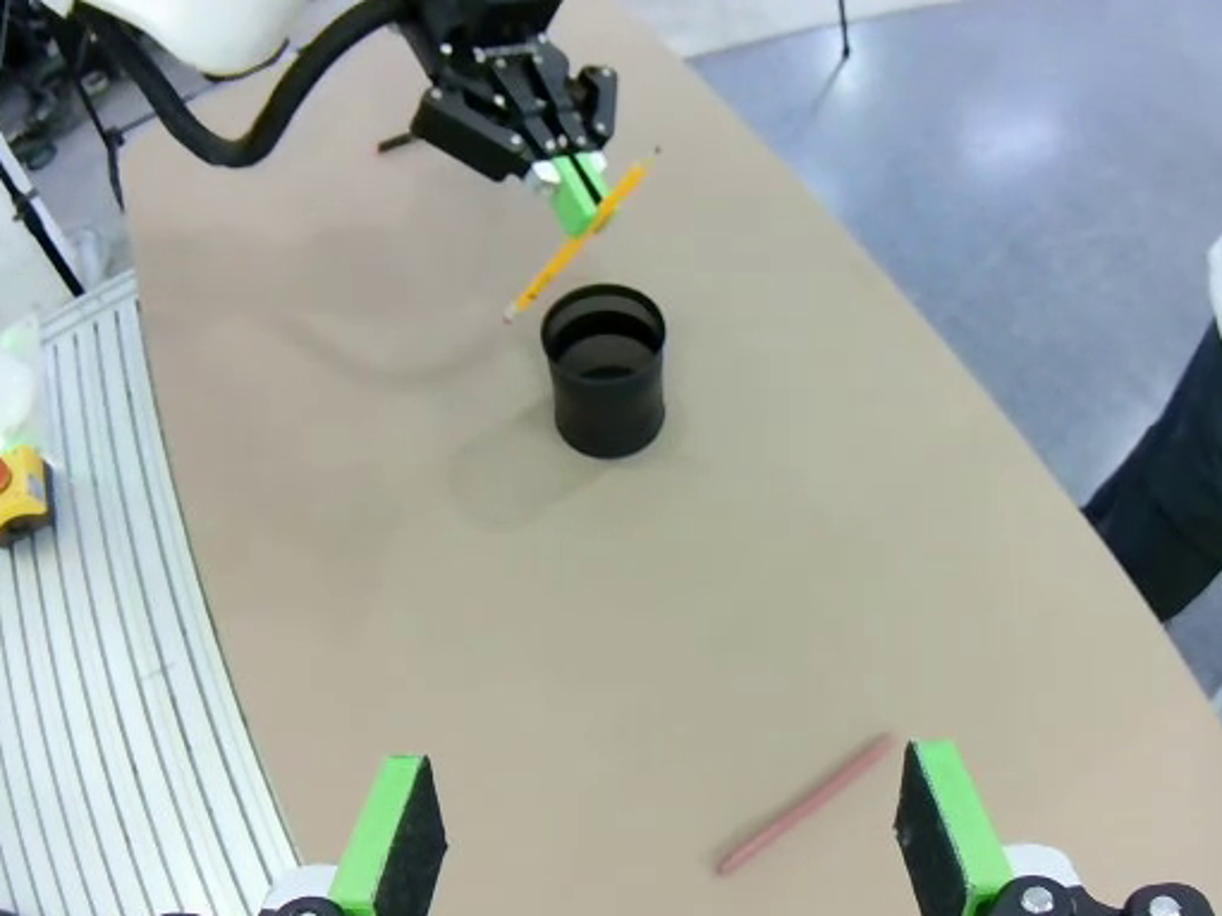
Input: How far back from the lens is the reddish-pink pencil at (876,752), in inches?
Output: 21.0 inches.
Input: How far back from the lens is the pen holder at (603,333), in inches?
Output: 24.1 inches.
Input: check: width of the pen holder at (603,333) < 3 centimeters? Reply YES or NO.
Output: NO.
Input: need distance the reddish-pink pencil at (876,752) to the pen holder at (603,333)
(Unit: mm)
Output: 344 millimeters.
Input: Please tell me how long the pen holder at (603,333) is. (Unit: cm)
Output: 12.1 centimeters.
